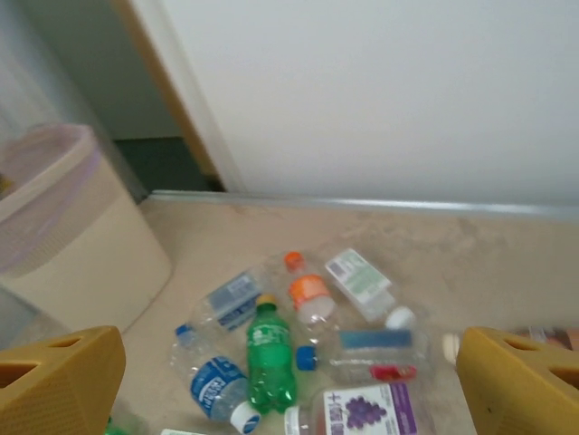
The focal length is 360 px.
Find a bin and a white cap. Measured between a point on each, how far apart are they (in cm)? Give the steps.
Bin: pixel (83, 257), depth ≈ 52.2 cm
White cap: pixel (403, 317), depth ≈ 44.9 cm
Offset across the image ≈ 45.2 cm
Depth offset = 52.2 − 44.9 = 7.3 cm
Total distance = √(offset across the image² + depth offset²) = √(45.2² + 7.3²) = 45.8 cm
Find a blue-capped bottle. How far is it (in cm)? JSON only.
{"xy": [215, 384], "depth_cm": 43.2}
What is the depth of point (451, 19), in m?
0.489
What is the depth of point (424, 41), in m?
0.522
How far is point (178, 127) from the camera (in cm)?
86.0
